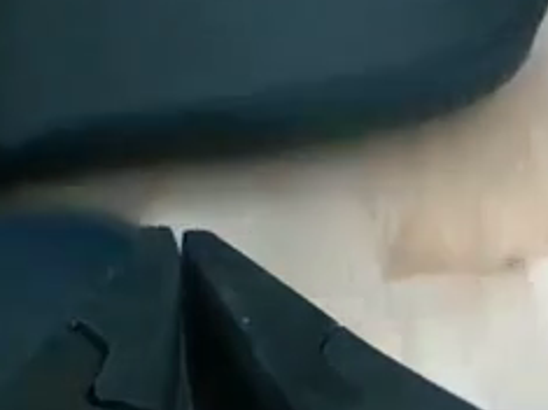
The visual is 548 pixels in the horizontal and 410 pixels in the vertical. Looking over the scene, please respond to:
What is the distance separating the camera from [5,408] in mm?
59

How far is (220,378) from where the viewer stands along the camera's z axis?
0.079 meters

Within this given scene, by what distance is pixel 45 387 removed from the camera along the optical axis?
0.199 feet

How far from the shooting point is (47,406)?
0.058m

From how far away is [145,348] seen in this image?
69 mm

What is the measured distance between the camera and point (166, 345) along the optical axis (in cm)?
7.1
